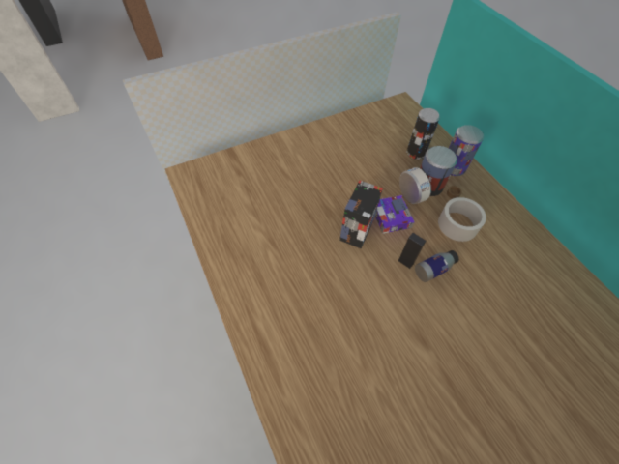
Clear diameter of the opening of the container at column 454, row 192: 2.6cm
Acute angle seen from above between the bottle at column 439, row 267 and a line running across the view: 28 deg
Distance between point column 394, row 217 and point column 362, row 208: 14.3cm
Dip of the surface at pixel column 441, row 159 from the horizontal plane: 0 deg
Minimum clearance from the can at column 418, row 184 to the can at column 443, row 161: 0.8cm
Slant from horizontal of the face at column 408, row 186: 90 deg
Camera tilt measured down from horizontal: 56 deg
